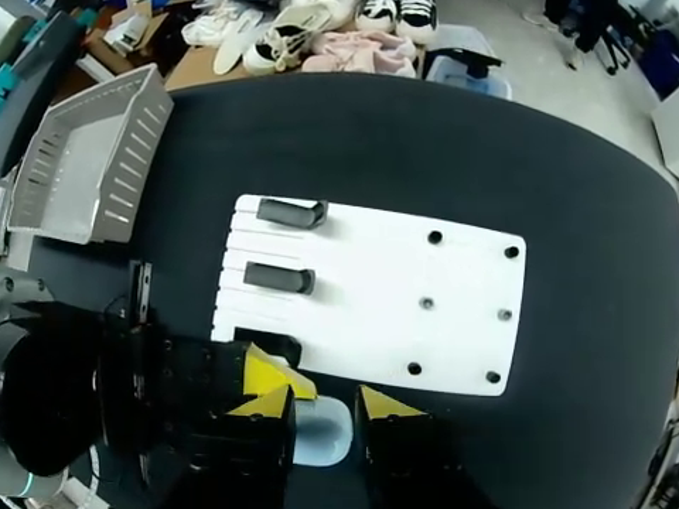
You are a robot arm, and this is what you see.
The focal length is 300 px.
The surface at (x=252, y=376) lies at roughly 12.2 centimetres from the camera.
Depth-wise, of the surface at (x=374, y=211) and the surface at (x=239, y=359), the nearer is the surface at (x=239, y=359).
Given the surface at (x=386, y=231) and the surface at (x=176, y=345), the farther one from the lens is the surface at (x=386, y=231).
The Euclidean distance from the surface at (x=386, y=231) to the surface at (x=176, y=345) measures 20.7 centimetres.
The surface at (x=478, y=480) has a depth from the camera of 22.9 centimetres.
The surface at (x=389, y=233) sits 27.6 centimetres from the camera.
